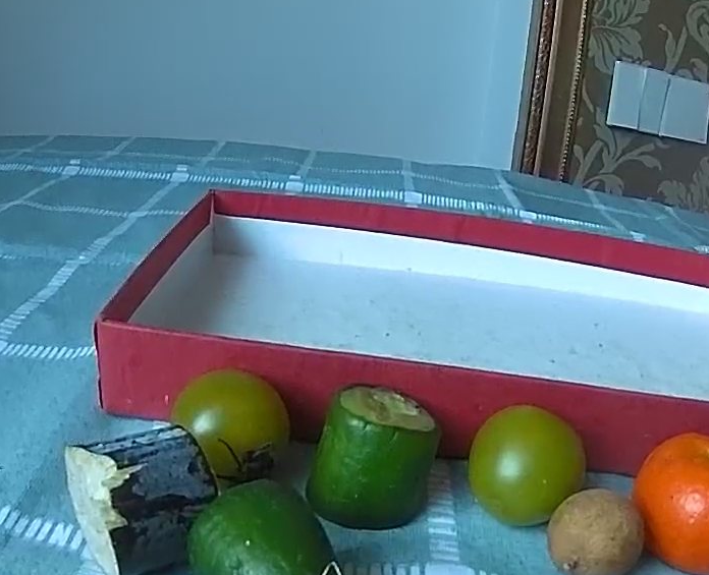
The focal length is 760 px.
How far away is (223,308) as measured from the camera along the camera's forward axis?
0.330 meters

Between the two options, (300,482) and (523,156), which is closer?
(300,482)

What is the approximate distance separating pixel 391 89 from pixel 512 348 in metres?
0.668

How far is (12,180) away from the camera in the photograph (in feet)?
1.754

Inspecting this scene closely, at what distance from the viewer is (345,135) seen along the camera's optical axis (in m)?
0.941

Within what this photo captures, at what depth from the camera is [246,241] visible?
398 millimetres

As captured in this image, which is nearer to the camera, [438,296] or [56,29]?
[438,296]

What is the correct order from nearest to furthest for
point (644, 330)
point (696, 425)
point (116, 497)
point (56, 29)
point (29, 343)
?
point (116, 497)
point (696, 425)
point (29, 343)
point (644, 330)
point (56, 29)

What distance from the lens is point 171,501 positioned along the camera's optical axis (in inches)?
6.41

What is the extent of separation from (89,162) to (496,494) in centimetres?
48.3

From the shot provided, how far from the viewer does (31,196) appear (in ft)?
1.600

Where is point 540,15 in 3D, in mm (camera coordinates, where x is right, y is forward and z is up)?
(225, 866, 336)

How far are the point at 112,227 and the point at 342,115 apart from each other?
0.541m

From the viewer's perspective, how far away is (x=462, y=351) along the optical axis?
0.312m

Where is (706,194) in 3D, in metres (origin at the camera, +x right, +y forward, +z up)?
(0.507, 1.015, 0.148)

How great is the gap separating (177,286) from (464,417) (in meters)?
0.154

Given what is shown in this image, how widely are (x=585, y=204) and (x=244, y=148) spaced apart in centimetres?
31.6

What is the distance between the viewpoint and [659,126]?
0.959 metres

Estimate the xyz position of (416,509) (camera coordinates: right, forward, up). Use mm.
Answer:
(18, 206, -62)

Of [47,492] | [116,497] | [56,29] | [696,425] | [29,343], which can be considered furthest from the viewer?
[56,29]

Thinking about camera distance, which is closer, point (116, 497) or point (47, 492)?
point (116, 497)

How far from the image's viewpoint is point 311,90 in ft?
3.005

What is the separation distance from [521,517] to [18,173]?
49.5cm
